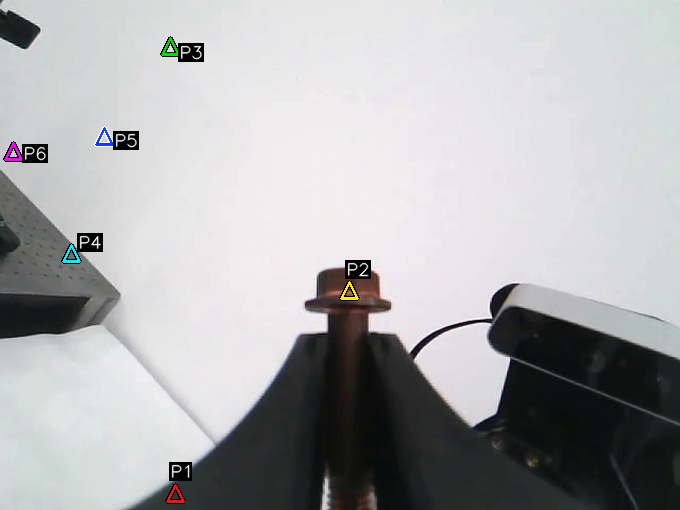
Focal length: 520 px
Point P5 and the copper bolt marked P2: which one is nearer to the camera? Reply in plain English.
Looks like the copper bolt marked P2.
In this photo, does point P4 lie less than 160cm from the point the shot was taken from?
Yes.
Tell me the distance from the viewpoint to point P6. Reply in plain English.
Maybe 88.2cm.
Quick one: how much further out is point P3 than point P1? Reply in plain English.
by 74.7cm
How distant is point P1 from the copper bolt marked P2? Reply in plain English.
Roughly 5.8cm.
